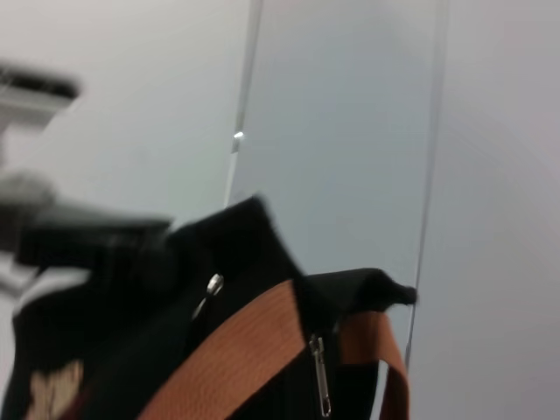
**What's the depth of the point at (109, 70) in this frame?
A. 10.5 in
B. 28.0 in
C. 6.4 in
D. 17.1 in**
B

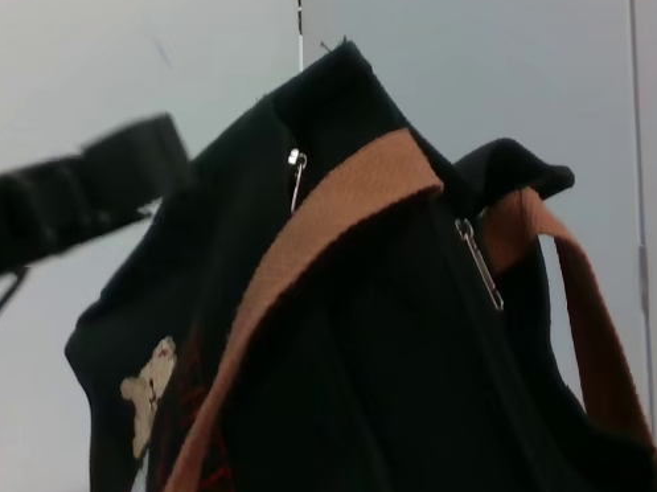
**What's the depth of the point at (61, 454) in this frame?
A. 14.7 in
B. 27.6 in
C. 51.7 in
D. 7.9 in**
B

